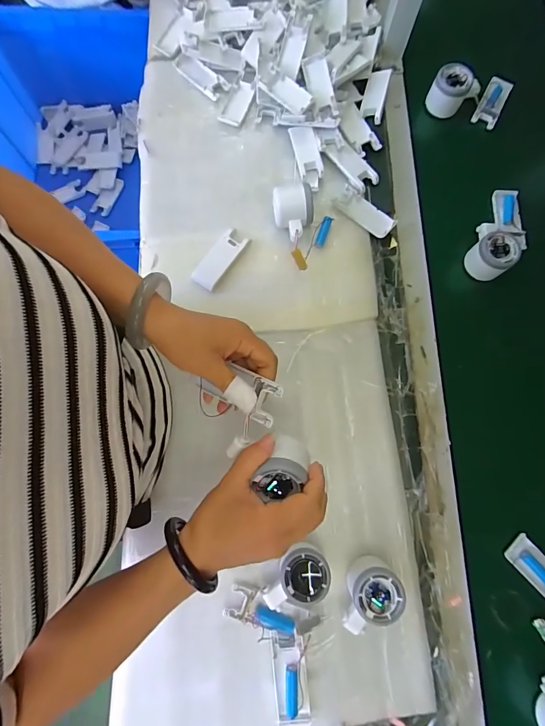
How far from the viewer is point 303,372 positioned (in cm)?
52.1

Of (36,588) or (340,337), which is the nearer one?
(36,588)

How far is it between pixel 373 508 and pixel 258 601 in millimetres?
184

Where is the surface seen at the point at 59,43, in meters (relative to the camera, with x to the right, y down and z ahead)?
(-0.462, -0.693, 0.782)

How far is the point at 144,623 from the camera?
299 mm

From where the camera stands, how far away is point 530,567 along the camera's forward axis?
476 mm

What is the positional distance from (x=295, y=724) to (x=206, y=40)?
1011 mm

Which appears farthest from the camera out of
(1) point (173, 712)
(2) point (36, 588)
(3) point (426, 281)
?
(3) point (426, 281)

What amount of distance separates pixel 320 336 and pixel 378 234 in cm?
18.6

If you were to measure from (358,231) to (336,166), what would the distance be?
126mm

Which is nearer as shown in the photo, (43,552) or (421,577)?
(43,552)

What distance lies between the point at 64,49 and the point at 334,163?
0.70 m

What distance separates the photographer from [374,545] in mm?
462

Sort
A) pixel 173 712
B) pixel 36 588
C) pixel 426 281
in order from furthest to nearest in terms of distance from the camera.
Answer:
pixel 426 281
pixel 173 712
pixel 36 588

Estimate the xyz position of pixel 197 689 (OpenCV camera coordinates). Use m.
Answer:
(-0.092, 0.401, 0.444)

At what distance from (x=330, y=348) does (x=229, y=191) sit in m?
0.30

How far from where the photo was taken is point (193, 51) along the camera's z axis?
0.62m

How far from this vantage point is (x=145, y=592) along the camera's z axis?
302 mm

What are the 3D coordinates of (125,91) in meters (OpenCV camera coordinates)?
(-0.361, -0.667, 0.889)

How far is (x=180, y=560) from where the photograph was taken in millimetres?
299

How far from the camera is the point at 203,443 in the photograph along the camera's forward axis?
499 mm

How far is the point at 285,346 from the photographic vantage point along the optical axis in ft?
1.74

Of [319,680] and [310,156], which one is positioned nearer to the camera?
[319,680]
